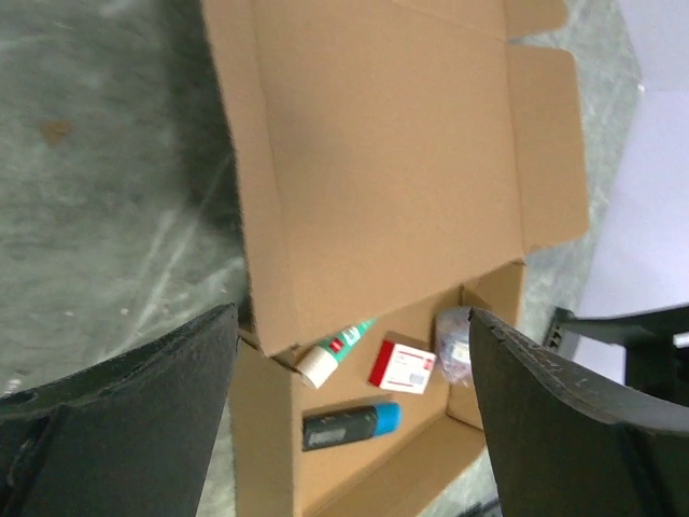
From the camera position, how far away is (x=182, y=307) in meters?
0.243

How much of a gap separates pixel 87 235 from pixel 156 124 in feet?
0.188

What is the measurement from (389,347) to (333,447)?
0.085m

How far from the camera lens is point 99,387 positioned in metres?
0.085

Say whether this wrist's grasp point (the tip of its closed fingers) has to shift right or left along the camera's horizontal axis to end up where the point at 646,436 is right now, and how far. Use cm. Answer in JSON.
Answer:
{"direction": "right", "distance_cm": 3.3}

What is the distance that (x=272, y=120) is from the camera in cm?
21.5

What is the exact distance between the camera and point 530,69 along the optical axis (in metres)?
0.375

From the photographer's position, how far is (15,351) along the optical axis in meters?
0.195

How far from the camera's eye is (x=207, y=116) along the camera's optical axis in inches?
9.06

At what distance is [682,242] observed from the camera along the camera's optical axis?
29.18 inches

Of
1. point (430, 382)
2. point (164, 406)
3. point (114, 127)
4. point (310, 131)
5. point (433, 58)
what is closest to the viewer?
point (164, 406)

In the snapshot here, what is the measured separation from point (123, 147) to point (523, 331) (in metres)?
0.544

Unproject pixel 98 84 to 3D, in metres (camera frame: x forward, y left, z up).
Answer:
(0.194, 0.100, 0.071)

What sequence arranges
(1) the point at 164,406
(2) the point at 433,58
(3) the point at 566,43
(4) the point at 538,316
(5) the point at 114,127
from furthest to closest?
(4) the point at 538,316
(3) the point at 566,43
(2) the point at 433,58
(5) the point at 114,127
(1) the point at 164,406

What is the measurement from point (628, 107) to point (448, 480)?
0.670m

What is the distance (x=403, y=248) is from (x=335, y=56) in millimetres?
113

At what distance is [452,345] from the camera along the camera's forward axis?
0.398 metres

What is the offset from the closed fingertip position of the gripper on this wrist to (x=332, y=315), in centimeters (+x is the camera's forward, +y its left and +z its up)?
(9.1, 0.9, -1.1)

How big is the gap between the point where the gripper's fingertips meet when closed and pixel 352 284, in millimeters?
101

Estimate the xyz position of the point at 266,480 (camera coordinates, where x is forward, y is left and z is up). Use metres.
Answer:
(0.264, 0.044, -0.126)

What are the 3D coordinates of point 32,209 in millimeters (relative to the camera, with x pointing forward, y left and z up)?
(188, 122, 19)

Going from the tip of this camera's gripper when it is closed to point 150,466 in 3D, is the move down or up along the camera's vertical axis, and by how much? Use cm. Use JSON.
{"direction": "down", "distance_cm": 2.3}

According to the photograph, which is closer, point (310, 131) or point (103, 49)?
point (103, 49)

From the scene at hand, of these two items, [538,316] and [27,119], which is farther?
[538,316]

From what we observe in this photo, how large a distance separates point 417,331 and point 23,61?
0.324 meters

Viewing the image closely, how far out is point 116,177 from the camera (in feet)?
0.678
